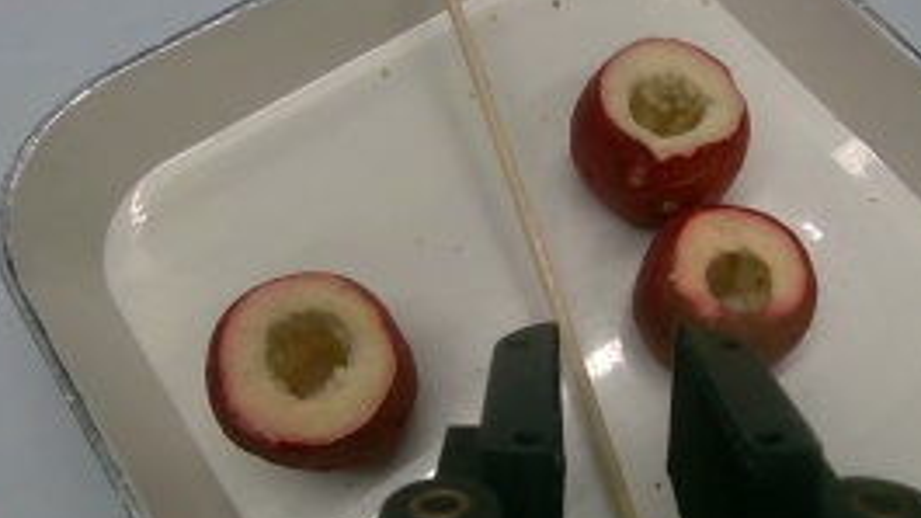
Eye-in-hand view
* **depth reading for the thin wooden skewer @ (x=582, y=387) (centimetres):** 12.8
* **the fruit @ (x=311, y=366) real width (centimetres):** 3.0
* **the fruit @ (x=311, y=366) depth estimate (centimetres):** 11.3
